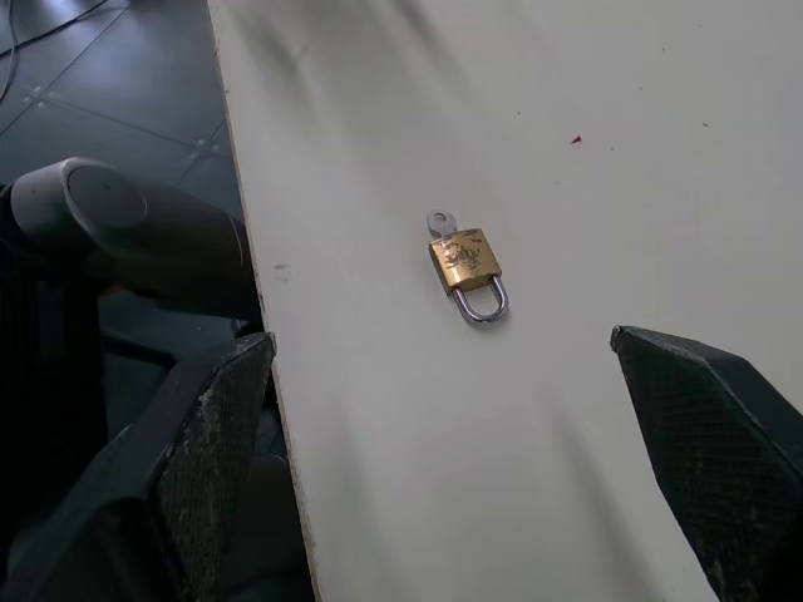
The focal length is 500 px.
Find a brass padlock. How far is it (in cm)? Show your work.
Location: (464, 260)
Endpoints: (440, 276), (492, 254)
Span in the image = sqrt((492 - 440)^2 + (276 - 254)^2) = 56 px
Real span ≈ 2.4 cm
Distance = focal length * real span / span in the image = 500 * 2.4 / 56 = 21.4 cm
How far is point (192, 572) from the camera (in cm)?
6.6
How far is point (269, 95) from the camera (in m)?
0.259
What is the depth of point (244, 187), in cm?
23.2
